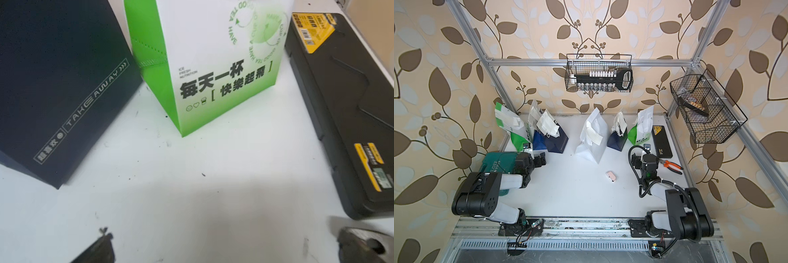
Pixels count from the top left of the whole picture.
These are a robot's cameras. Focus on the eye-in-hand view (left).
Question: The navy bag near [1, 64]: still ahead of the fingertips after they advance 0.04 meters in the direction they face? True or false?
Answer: true

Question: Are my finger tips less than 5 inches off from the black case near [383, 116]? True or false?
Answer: false

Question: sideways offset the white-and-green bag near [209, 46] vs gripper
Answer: From here, 1.1 centimeters to the left.

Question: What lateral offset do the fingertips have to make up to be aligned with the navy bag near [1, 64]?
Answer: It comes to 12.9 centimeters to the left.

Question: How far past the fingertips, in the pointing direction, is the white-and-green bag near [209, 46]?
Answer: 10.6 centimeters in the pointing direction.

